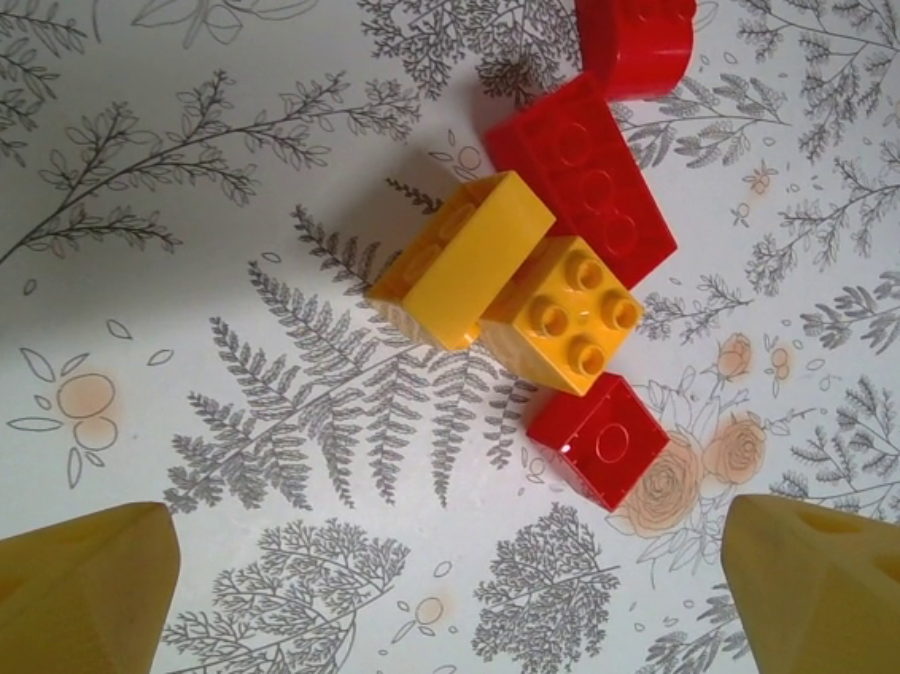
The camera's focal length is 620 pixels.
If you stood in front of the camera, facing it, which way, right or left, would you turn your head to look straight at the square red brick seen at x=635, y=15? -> left
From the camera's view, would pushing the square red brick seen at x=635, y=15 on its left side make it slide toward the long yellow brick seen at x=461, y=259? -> no
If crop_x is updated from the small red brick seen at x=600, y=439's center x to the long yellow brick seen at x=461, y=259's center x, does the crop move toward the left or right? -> left
